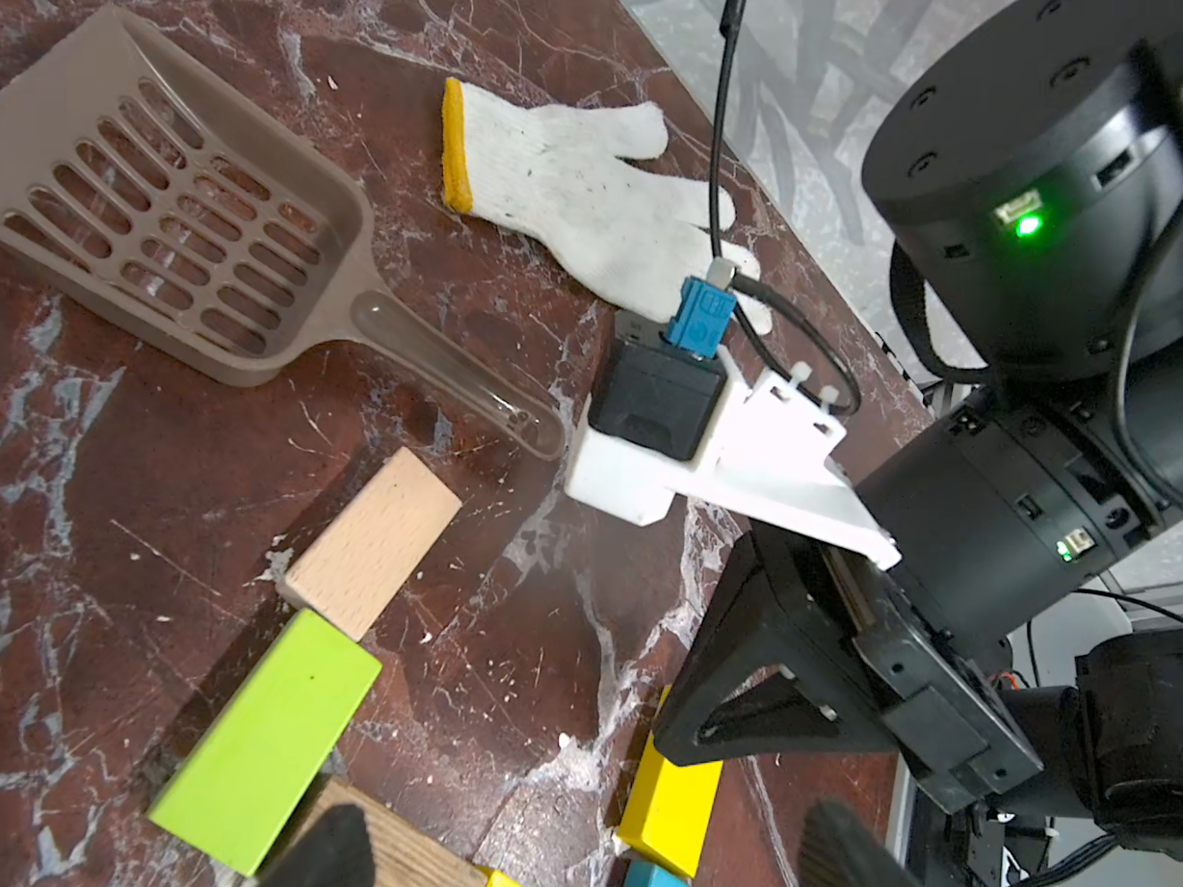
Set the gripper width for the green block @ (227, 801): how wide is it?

3.0 centimetres

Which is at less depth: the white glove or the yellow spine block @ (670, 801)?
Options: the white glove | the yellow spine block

the yellow spine block

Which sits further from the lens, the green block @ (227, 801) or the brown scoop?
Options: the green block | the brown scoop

the brown scoop

